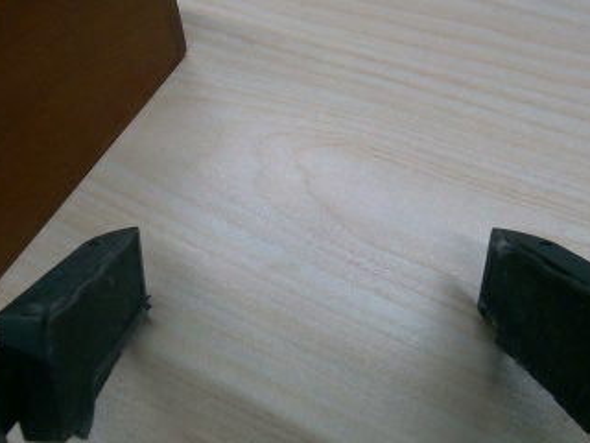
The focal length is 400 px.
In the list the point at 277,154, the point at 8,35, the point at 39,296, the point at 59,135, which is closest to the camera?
the point at 39,296

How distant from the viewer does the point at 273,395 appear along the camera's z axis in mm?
90

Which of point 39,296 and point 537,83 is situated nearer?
point 39,296

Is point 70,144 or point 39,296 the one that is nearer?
point 39,296

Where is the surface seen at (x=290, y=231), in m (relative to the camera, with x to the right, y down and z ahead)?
(-0.001, 0.003, 0.110)

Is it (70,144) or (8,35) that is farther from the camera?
(70,144)

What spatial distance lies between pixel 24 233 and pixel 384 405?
0.099 meters

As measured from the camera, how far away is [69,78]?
9.8 centimetres

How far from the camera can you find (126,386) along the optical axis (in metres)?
0.089

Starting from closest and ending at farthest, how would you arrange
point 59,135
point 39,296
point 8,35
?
point 39,296 < point 8,35 < point 59,135

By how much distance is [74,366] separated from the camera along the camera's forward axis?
0.195ft

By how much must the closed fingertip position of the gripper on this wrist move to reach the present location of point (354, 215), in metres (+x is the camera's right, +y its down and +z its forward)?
(0.013, -0.010, 0.001)

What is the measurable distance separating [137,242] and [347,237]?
0.055 meters

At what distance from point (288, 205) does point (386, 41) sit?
8.0cm

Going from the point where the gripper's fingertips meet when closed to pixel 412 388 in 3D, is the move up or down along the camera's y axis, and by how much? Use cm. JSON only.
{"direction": "down", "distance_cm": 2.9}

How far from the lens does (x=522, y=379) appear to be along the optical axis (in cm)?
9.3

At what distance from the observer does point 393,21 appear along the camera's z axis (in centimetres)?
15.6

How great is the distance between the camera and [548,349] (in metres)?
0.073

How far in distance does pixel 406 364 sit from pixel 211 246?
57mm

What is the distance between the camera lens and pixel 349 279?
0.340 ft

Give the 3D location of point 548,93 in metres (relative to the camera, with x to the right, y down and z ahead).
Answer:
(0.086, -0.043, 0.139)

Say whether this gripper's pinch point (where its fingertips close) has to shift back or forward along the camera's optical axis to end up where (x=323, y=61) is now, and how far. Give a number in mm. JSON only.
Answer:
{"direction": "forward", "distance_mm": 31}

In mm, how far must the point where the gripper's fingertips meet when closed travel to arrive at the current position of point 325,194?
17

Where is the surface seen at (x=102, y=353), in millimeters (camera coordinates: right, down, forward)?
(-34, 23, 68)

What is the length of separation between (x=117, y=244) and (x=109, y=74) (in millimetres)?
60

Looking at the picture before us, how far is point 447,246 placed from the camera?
10.9 cm

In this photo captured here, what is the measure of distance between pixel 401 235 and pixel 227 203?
4.9 centimetres
